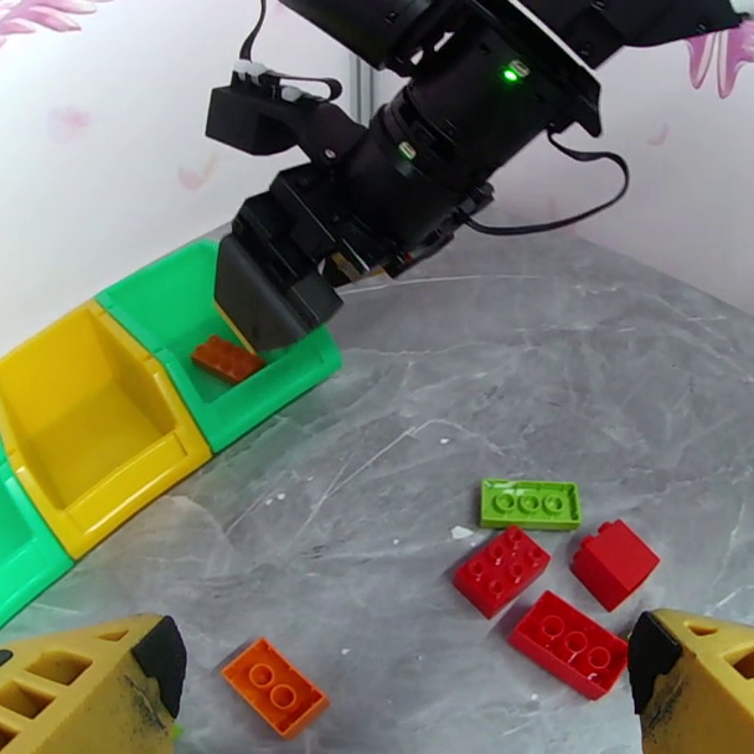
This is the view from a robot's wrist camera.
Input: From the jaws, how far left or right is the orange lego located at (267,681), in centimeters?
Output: 7.5 centimetres to the left
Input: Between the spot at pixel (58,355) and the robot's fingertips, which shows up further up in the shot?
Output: the spot at pixel (58,355)
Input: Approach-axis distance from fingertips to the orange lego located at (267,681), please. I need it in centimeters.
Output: 7.7 centimetres
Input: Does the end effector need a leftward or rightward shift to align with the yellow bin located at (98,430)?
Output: left
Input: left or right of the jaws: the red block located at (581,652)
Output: right
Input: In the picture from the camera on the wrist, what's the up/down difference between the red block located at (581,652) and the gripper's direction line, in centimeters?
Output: 14.8 centimetres down
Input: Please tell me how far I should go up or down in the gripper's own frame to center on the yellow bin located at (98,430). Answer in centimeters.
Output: 11.0 centimetres down
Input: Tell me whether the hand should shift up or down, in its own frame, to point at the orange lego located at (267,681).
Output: down
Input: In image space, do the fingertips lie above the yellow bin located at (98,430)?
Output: no
